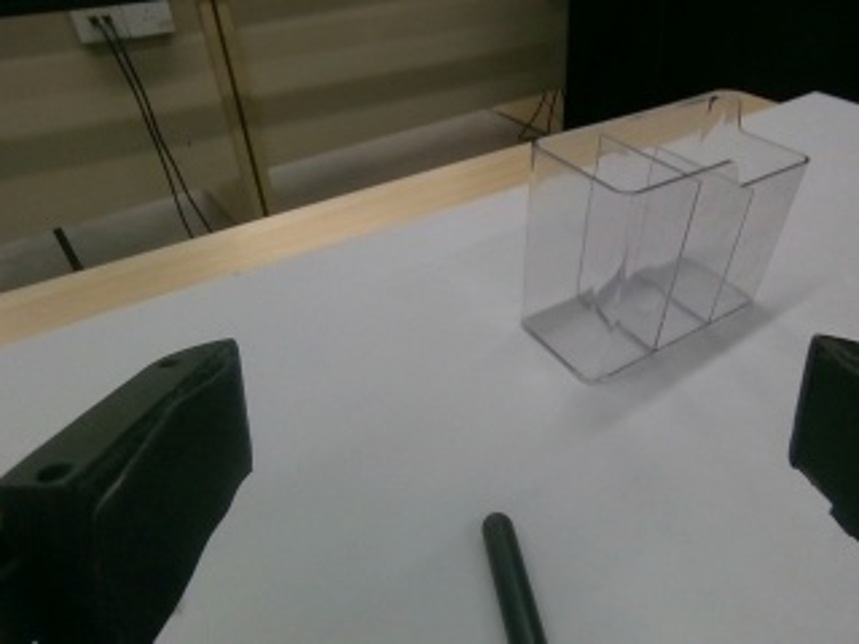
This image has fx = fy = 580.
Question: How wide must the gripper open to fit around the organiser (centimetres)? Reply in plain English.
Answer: Probably around 13.3 centimetres.

